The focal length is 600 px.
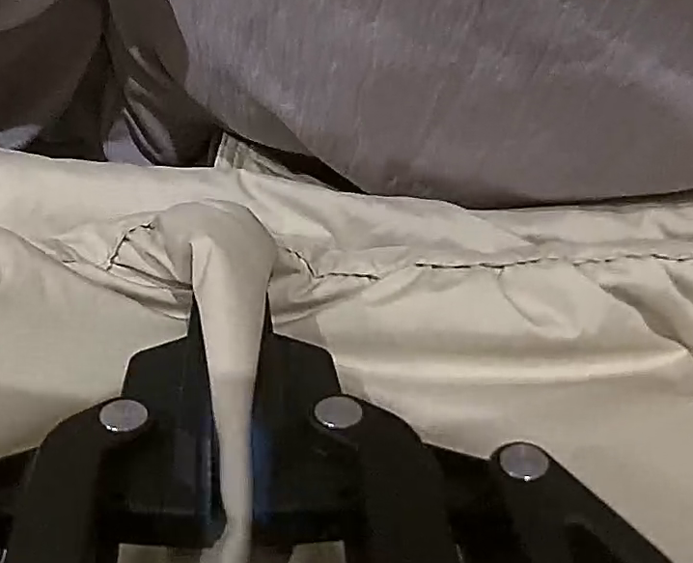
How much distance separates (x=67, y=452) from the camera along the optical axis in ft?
0.235

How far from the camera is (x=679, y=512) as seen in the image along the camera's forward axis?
0.121 m

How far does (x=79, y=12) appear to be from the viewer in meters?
0.162

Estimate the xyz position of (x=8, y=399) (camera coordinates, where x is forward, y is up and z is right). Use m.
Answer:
(0.101, -0.026, -0.063)

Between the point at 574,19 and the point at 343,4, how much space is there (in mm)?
59

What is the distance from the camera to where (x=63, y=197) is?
0.139 m

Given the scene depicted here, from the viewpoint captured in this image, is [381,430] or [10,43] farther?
[10,43]

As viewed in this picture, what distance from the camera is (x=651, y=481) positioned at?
124 millimetres

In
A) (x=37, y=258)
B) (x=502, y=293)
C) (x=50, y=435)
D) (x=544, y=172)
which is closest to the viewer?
(x=50, y=435)

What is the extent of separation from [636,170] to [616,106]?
0.028 meters

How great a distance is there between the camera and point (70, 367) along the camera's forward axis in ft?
0.355

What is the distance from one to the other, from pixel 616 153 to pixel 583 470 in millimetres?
85

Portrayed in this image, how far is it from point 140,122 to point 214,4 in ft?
0.227

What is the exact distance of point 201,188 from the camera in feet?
0.499

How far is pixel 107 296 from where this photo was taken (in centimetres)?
11.9

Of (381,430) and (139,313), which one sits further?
(139,313)

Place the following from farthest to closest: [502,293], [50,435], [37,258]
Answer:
[502,293] > [37,258] > [50,435]

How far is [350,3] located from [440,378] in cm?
9.2

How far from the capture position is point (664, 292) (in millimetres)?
149

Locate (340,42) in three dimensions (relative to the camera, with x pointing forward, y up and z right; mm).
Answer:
(150, 63, -1)

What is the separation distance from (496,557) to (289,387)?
43 mm

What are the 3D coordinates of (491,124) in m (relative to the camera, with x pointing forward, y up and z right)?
(0.157, 0.041, 0.041)
